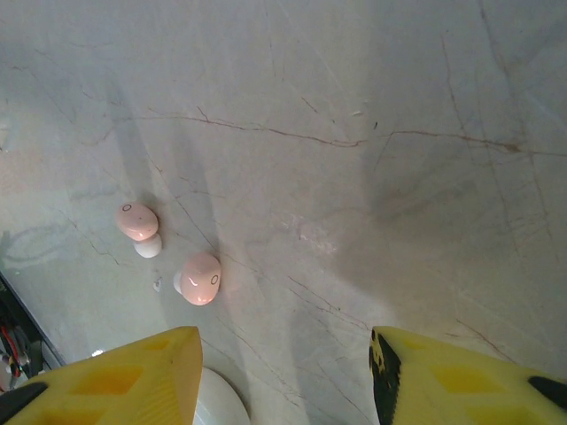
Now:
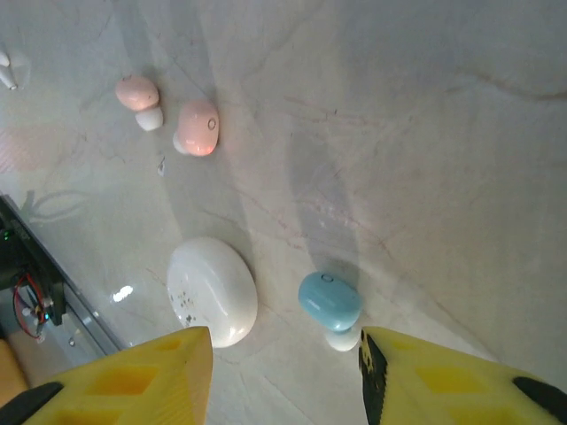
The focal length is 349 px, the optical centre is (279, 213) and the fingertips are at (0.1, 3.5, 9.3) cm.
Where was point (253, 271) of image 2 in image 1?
[249, 407]
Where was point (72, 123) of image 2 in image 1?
[61, 206]
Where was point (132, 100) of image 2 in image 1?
[133, 231]
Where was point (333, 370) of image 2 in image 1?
out of view
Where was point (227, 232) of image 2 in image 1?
[223, 365]
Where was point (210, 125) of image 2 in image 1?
[212, 281]
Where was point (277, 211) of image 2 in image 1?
[276, 367]
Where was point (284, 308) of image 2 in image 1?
out of view
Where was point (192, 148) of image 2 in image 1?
[193, 297]
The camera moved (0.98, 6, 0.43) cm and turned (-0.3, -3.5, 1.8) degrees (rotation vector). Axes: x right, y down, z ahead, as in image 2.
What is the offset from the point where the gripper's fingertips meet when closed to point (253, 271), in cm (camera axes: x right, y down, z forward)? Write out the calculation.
In image 1: (249, 407)
Lens distortion: small
Without the rotation = (249, 407) rotated by (0.3, 3.5, -1.8) degrees = (276, 405)
Disparity in y = 405 - 271 = 134 px
Pixels from centre = 405 - 213 = 192 px
Depth = (focal length * move down - pixels from centre * move ahead) / disparity = (349 * 6 - 192 * 0.43) / 134 = (2094 - 82.56) / 134 = 2011.44 / 134 = 15.0 cm
Right of the camera = (x - centre x) * depth / focal length = (253 - 279) * 15.0 / 349 = -1.1 cm
Down from the camera = (y - centre y) * depth / focal length = (271 - 213) * 15.0 / 349 = 2.5 cm
Offset = (right, down, depth) - fingertips = (-1.1, 2.5, 15.0) - (0.1, 3.5, 9.3) = (-1.2, -1.0, 5.7) cm
Would the fingertips close on that exact spot? no
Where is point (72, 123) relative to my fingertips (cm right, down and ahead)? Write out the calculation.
In image 1: (61, 206)
Lens distortion: small
Without the rotation = (61, 206) rotated by (0.3, 3.5, -1.8) degrees = (89, 211)
Disparity in y = 211 - 123 = 88 px
Pixels from centre = 211 - 213 = -2 px
Depth = (focal length * move down - pixels from centre * move ahead) / disparity = (349 * 6 - (-2) * 0.43) / 88 = (2094 - (-0.86)) / 88 = 2094.86 / 88 = 23.8 cm
Right of the camera ~ -14.3 cm
Down from the camera ~ -6.2 cm
Offset = (right, down, depth) - fingertips = (-14.3, -6.2, 23.8) - (0.1, 3.5, 9.3) = (-14.4, -9.7, 14.5) cm
Would the fingertips close on that exact spot? no
